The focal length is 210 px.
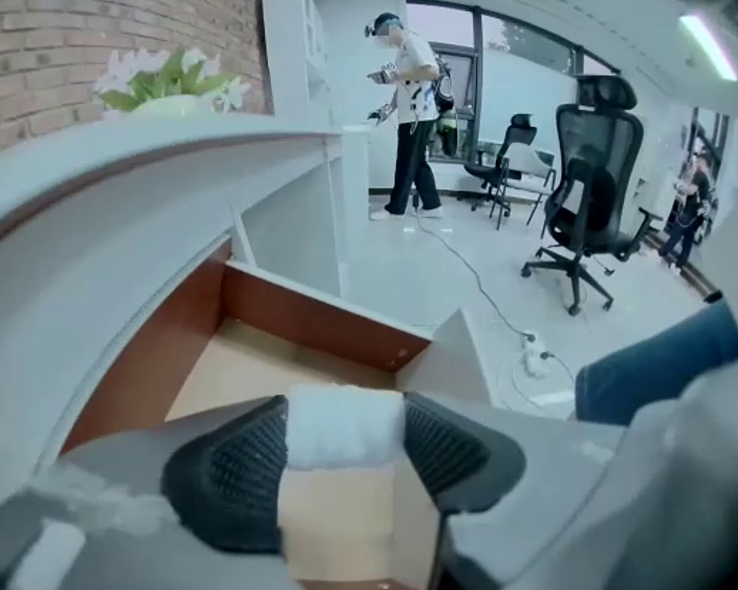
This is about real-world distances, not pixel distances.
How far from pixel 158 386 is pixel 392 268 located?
119.7cm

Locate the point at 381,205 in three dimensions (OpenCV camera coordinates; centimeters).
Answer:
(13.8, -91.1, 210.7)

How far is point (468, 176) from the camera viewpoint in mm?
2223

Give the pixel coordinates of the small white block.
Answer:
(341, 429)

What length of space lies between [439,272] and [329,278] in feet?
2.244

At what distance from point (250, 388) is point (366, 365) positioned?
0.167 m

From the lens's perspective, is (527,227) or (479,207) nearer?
(527,227)

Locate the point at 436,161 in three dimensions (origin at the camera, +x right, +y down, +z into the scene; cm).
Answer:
(87.9, -163.8, 238.6)

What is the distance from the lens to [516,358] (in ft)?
2.540

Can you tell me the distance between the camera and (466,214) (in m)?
1.954

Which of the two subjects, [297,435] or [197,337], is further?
[197,337]

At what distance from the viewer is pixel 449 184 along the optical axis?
91.66 inches

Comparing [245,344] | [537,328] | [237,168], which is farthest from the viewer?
[537,328]

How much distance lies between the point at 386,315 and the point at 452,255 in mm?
702

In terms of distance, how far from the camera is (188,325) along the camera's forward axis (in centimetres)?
17.2

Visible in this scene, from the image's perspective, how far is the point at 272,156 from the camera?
10.36 inches

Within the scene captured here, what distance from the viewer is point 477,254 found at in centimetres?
138.0

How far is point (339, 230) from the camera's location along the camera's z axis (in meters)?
1.038
